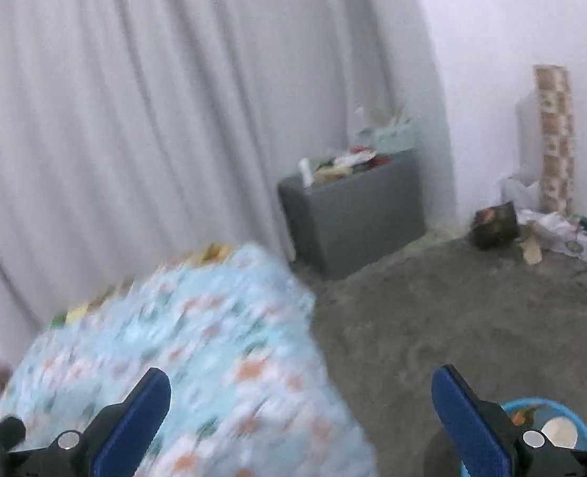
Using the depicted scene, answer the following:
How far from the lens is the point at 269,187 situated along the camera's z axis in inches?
57.06

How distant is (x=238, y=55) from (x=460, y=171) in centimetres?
110.6

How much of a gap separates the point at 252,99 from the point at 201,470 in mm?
1349

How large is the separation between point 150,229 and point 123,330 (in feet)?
2.867

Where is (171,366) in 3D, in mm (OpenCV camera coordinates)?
(-164, 165, 388)

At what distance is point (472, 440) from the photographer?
0.067 meters

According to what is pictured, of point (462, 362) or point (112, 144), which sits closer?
point (462, 362)

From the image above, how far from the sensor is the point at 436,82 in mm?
1201

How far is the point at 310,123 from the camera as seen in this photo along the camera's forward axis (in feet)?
4.937

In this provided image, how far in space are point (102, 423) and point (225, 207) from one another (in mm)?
1286

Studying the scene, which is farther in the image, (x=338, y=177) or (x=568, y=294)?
(x=338, y=177)

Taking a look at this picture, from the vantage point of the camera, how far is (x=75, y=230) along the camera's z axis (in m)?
1.206

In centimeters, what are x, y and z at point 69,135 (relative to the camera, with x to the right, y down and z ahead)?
(-91.8, -46.6, 107.4)

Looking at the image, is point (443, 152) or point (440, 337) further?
point (443, 152)

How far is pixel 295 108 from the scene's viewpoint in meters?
1.448

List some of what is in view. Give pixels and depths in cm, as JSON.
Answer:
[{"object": "blue bin", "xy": [554, 413], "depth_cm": 41.4}]

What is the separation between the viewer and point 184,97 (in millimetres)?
1141

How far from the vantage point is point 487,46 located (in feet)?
3.970
